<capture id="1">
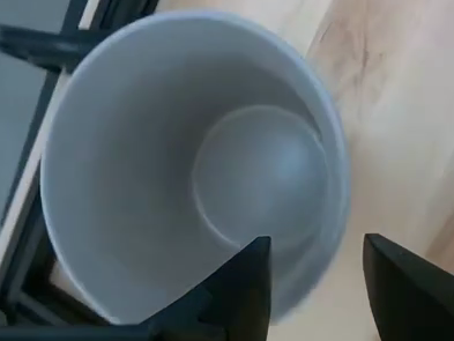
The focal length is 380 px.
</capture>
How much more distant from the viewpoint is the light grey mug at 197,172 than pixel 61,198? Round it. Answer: 8 cm
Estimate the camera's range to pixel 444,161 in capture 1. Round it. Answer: 17 cm
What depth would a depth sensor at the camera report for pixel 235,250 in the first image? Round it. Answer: 21 cm
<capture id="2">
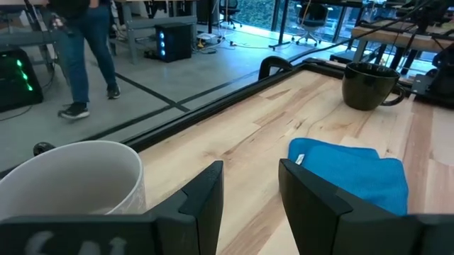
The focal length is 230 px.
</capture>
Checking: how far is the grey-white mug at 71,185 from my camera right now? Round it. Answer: 22 cm
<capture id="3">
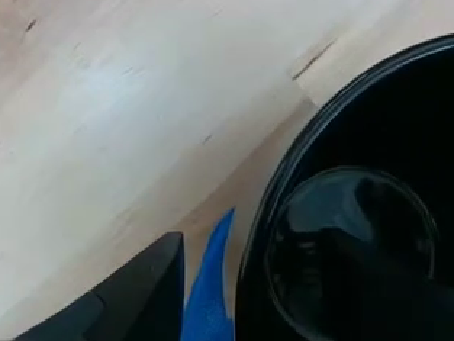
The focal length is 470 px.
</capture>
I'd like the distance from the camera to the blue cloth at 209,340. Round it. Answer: 17 cm
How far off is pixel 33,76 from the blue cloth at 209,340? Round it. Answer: 12 cm
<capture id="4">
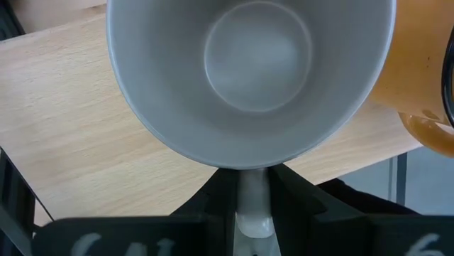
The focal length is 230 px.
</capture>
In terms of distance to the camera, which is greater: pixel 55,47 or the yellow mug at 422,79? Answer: pixel 55,47
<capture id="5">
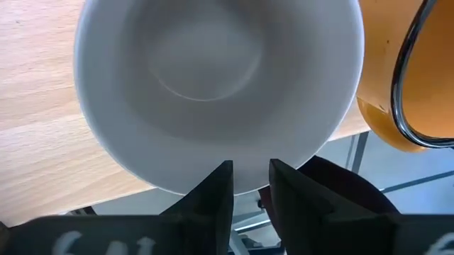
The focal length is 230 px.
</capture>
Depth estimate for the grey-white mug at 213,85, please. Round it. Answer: 16 cm
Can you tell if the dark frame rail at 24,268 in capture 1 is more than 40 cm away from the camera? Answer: no
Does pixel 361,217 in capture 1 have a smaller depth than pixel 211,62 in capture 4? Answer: no
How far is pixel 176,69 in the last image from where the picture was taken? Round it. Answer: 15 cm
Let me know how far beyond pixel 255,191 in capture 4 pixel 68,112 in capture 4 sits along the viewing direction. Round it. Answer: 8 cm
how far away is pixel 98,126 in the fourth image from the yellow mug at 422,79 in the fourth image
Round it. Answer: 22 cm
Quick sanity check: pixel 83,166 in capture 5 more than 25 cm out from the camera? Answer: no
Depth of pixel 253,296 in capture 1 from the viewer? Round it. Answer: 8 cm
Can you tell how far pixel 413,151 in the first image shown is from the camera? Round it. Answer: 18 cm
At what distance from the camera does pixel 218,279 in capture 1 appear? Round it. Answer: 8 cm
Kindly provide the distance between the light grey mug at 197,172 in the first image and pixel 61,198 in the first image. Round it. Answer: 9 cm
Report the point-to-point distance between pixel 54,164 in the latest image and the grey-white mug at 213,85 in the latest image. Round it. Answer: 14 cm
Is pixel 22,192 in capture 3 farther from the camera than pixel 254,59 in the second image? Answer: no
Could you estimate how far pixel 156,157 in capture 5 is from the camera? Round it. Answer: 11 cm
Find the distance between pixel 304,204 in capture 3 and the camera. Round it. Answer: 17 cm
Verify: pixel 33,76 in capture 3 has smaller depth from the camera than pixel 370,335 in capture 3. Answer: no
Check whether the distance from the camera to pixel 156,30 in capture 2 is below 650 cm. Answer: yes
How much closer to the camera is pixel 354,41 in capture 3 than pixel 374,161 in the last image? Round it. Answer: 125 cm
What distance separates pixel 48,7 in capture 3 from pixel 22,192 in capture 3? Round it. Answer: 7 cm
